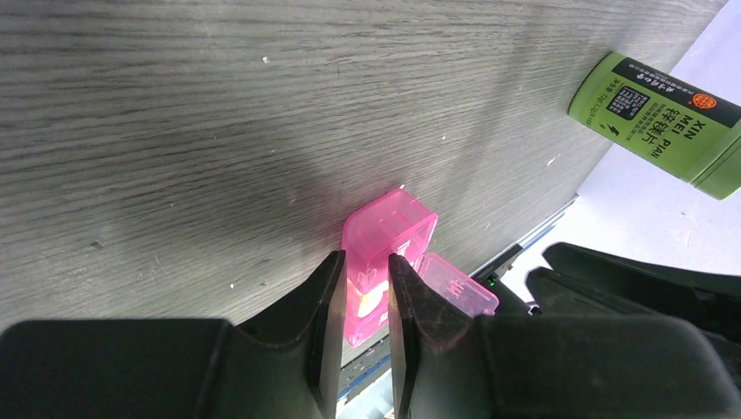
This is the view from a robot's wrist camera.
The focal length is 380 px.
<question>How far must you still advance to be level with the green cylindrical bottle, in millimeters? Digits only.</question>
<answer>97</answer>
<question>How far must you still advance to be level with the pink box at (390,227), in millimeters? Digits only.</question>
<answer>5</answer>
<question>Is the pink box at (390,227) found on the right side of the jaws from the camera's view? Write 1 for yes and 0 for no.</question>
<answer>1</answer>
